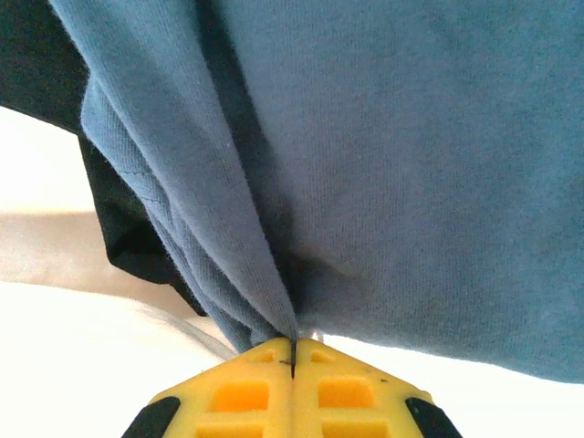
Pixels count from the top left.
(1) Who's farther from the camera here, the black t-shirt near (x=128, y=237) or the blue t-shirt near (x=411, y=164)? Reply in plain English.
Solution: The more distant is the black t-shirt.
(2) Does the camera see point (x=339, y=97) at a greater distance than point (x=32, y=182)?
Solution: no
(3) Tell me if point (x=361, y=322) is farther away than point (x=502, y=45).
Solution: yes
